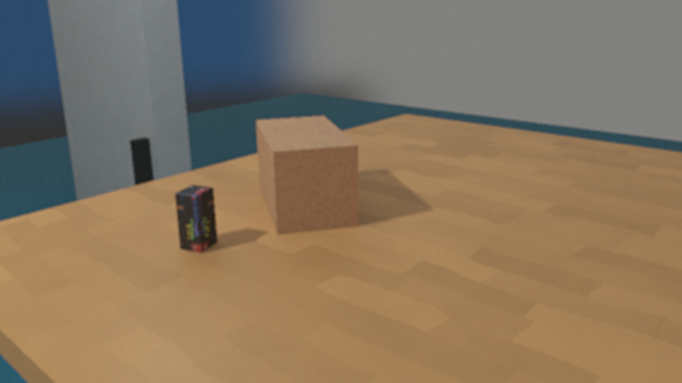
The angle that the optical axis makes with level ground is 19 degrees.
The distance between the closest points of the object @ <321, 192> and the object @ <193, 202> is 59 millimetres.
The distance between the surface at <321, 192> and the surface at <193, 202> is 128 millimetres.
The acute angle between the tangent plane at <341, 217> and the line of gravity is 0 degrees.
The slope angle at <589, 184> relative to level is 0 degrees.
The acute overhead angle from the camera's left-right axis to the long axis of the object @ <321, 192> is 76 degrees.
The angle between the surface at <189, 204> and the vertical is 0 degrees.
